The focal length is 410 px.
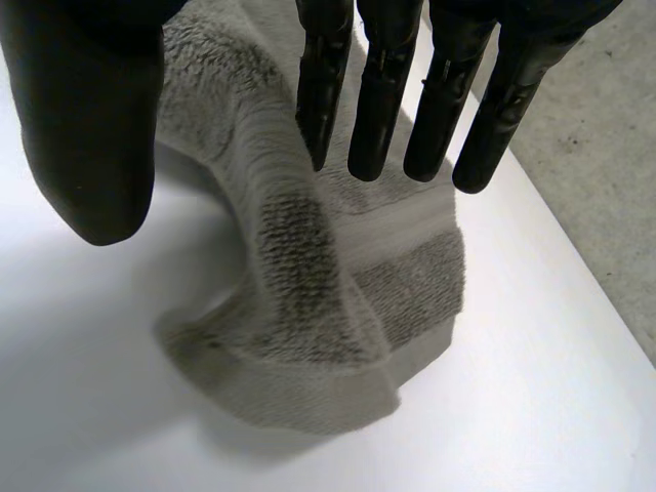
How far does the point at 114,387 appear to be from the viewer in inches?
5.88

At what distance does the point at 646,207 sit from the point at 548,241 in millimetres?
141

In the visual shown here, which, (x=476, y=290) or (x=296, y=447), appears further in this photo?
(x=476, y=290)

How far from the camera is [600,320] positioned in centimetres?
50.3

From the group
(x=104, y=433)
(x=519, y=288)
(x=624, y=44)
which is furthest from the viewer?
(x=624, y=44)

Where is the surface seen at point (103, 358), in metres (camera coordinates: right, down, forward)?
(-0.084, 0.044, 0.152)

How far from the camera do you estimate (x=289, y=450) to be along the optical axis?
17.5 cm

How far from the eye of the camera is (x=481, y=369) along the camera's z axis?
28.1 centimetres

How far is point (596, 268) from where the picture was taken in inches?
22.93

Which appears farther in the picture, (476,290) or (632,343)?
(632,343)

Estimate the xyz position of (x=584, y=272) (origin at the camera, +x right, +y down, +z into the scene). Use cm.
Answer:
(36.7, 4.2, 56.4)

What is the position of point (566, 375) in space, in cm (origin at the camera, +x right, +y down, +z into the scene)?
(21.4, 11.8, 35.4)

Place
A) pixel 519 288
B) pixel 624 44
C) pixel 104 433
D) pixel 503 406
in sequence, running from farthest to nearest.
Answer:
pixel 624 44 > pixel 519 288 > pixel 503 406 > pixel 104 433

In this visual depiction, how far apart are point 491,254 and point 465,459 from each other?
212 millimetres

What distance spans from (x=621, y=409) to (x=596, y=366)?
45 millimetres

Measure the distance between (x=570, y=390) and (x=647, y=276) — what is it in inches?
12.37

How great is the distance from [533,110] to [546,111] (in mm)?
19

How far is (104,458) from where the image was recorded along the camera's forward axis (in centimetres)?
13.8

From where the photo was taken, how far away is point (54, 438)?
5.25 inches

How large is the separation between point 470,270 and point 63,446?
30.7 cm

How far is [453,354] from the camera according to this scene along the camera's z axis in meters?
0.271

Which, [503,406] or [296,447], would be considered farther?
[503,406]

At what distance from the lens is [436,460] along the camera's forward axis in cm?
22.0
